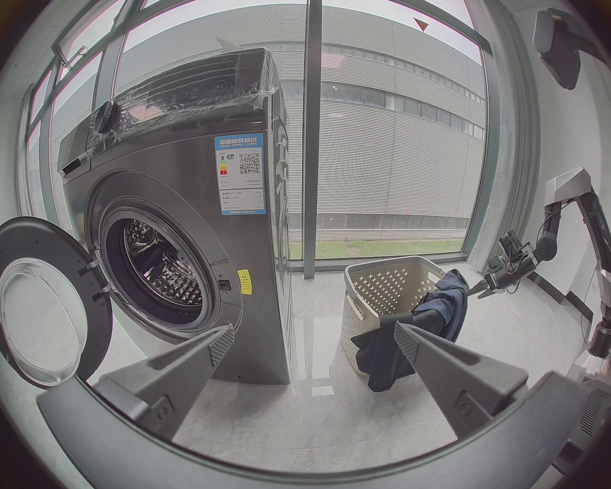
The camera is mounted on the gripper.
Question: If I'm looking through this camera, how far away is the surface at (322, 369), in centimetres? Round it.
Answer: 56

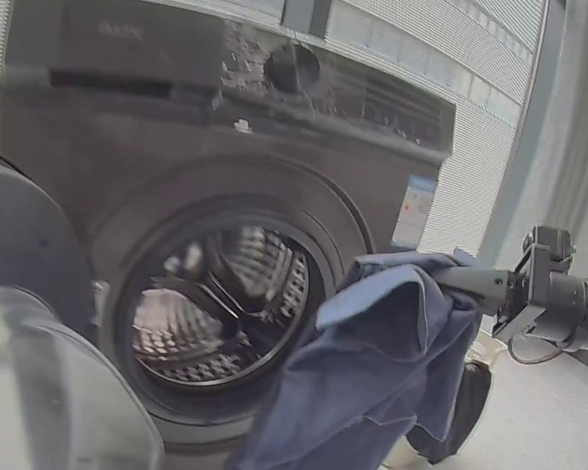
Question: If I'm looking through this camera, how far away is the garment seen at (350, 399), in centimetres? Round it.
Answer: 31

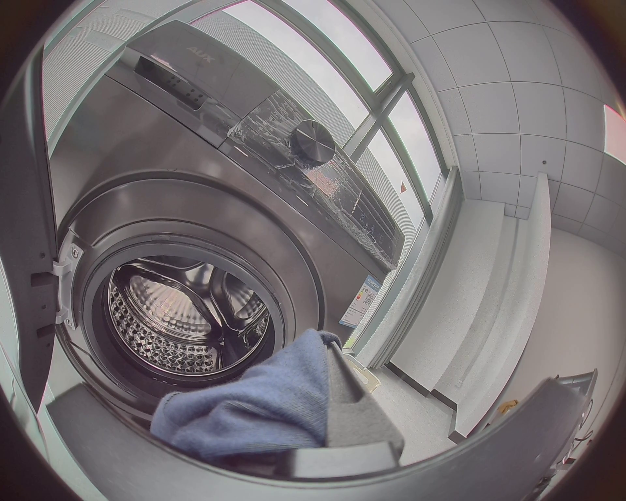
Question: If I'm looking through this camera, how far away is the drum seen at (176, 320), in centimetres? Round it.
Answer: 39

